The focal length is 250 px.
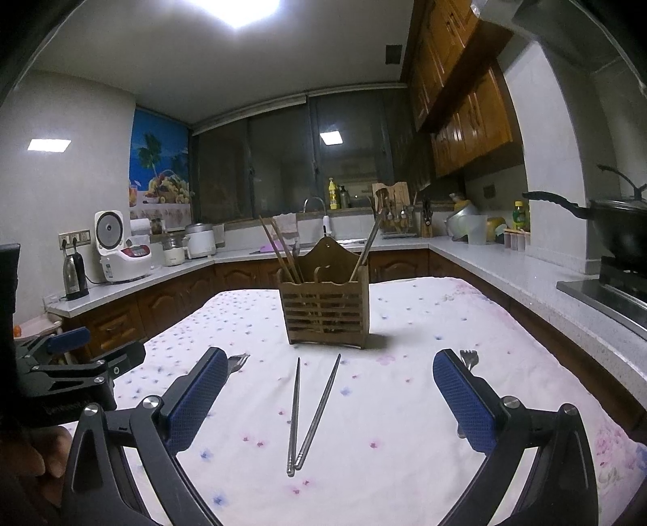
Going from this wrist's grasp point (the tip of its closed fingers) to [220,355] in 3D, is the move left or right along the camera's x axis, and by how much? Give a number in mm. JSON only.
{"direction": "left", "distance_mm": 49}

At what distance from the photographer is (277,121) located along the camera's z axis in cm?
203.6

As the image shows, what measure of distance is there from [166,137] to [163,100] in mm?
407

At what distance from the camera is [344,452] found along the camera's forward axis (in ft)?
0.650

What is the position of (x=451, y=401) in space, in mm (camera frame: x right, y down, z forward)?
(51, 51, 85)

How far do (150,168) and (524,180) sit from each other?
2.748 metres

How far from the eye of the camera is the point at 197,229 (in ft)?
5.815

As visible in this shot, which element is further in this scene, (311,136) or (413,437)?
(311,136)

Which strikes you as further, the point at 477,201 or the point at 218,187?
the point at 218,187

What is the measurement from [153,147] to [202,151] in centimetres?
64.6

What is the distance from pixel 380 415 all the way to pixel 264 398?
14.8cm

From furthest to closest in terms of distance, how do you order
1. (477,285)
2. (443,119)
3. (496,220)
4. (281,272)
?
(443,119), (496,220), (477,285), (281,272)

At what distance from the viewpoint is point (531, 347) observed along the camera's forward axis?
0.297 meters

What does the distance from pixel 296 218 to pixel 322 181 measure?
0.421m

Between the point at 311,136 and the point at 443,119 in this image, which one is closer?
the point at 443,119

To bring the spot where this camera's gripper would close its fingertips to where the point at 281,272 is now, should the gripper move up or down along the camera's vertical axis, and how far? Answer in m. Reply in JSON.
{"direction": "up", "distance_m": 0.046}

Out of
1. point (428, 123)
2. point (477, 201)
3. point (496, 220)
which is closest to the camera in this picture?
point (496, 220)

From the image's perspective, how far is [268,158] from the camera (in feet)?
6.987

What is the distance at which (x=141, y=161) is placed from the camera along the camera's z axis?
150.1 centimetres

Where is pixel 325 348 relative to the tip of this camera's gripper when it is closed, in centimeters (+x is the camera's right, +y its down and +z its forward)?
(-0.6, 8.5, 28.6)

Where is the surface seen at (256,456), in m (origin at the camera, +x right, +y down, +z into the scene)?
(-0.072, 0.178, 0.194)

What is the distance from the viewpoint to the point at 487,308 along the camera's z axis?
0.472m

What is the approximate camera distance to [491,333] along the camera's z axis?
37.1cm

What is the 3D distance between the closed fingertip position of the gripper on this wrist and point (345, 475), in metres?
0.146

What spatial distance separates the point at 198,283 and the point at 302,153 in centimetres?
144.7

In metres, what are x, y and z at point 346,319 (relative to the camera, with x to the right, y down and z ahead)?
(0.029, 0.068, 0.404)

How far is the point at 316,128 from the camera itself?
1989mm
